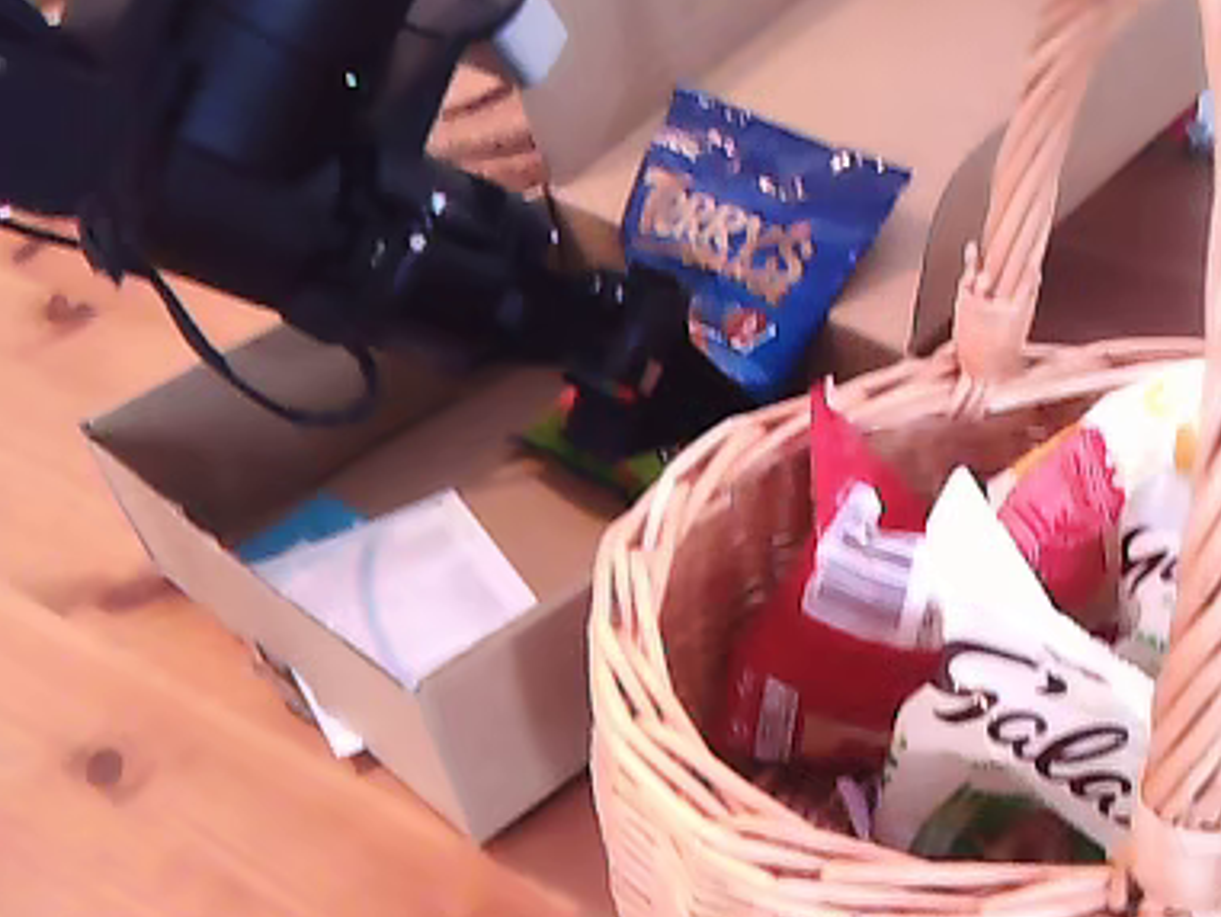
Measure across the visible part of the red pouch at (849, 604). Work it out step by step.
Actual span ≈ 8.1 cm
Opposite edges: (801, 757), (892, 469)
Span in the image = √((892 - 801)² + (757 - 469)²) = 302 px
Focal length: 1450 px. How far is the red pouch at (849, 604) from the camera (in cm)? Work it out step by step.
Distance = focal length × actual span / span in the image = 1450 × 8.1 / 302 = 38.9 cm
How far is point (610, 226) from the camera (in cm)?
55.1
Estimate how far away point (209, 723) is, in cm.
47.1
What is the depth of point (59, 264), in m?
0.699
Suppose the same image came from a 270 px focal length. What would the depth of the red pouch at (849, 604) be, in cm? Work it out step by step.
Distance = focal length × actual span / span in the image = 270 × 8.1 / 302 = 7.2 cm
